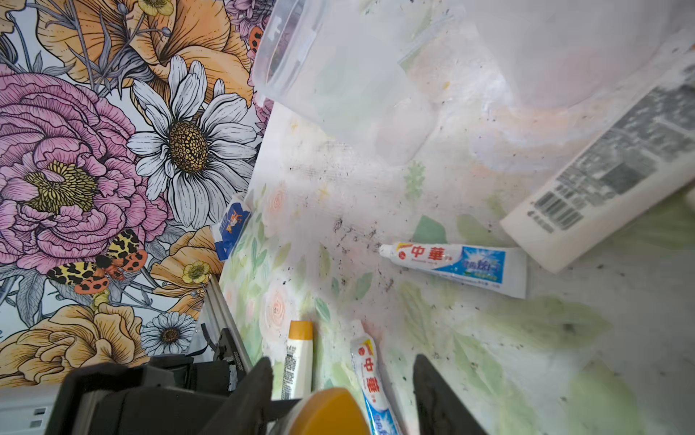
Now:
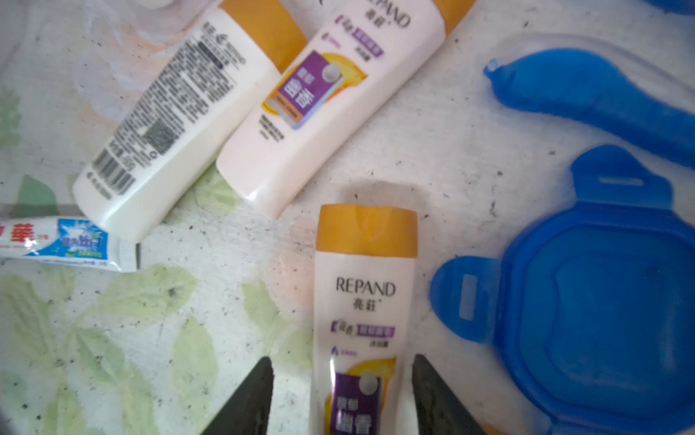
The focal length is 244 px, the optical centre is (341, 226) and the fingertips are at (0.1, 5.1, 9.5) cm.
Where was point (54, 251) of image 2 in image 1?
[453, 269]
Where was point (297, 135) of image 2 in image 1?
out of view
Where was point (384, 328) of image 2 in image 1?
out of view
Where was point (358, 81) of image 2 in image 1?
out of view
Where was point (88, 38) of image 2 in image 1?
[484, 118]
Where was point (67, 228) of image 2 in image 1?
[469, 254]
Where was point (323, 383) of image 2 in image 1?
out of view
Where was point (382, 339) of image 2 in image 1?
out of view
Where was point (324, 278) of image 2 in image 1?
out of view
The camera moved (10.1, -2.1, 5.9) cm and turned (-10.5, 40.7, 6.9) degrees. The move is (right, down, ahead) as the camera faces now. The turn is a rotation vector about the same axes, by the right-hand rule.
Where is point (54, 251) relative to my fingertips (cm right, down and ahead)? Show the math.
In image 1: (453, 269)
Lens distortion: small
Corrected for the turn = (453, 269) rotated by (10.5, -40.7, -6.9) degrees = (272, 219)
Parallax in x = 272 - 54 = 218 px
Pixels from centre = 272 - 341 = -69 px
Depth = (focal length * move right - pixels from centre * move ahead) / parallax = (244 * 10.1 - (-69) * 5.9) / 218 = (2464.4 - (-407.1)) / 218 = 2871.5 / 218 = 13.2 cm
Right of the camera ≈ -15.6 cm
Down from the camera ≈ 1.2 cm
Offset = (right, down, depth) - fingertips = (-15.6, 1.2, 13.2) - (0.1, 5.1, 9.5) = (-15.7, -3.9, 3.7) cm
Between the fingers? no
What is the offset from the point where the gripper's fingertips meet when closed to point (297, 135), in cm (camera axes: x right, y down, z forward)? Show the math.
In image 1: out of view, so can't triangulate
Depth ≈ 9.7 cm
Right of the camera ≈ -1.7 cm
Down from the camera ≈ -3.4 cm
Offset = (right, down, depth) - fingertips = (-1.7, -3.4, 9.7) - (0.1, 5.1, 9.5) = (-1.8, -8.5, 0.2) cm
Between the fingers? no
